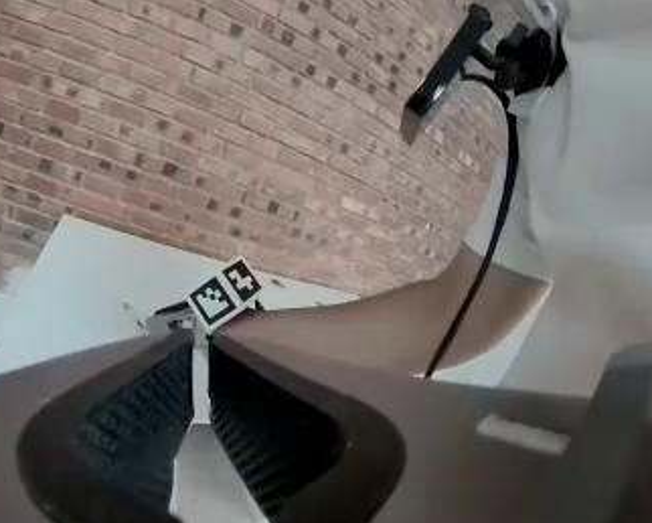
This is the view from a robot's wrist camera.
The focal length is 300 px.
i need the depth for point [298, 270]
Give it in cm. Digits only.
122.1
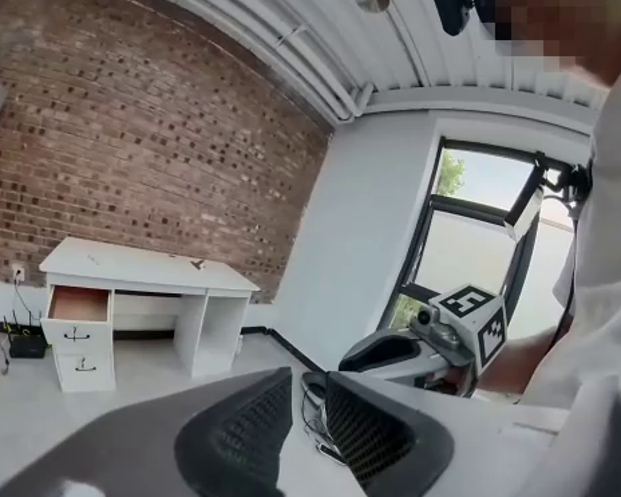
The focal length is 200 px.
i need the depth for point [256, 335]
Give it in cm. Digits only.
208.5
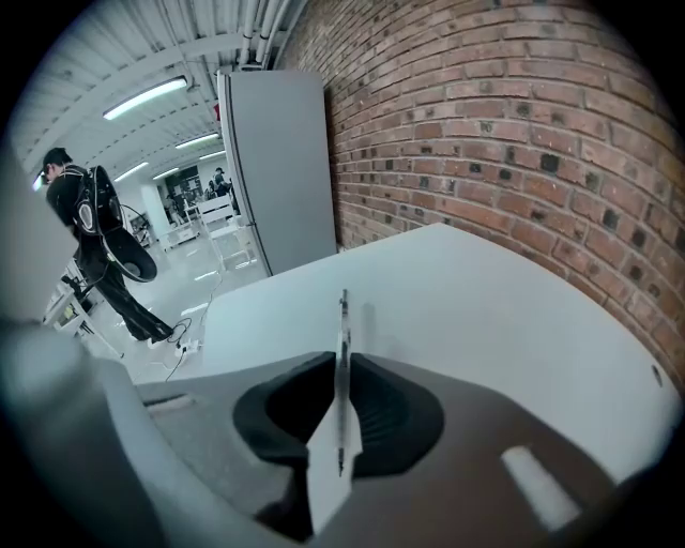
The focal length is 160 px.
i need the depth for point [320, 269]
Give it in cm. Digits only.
28.0
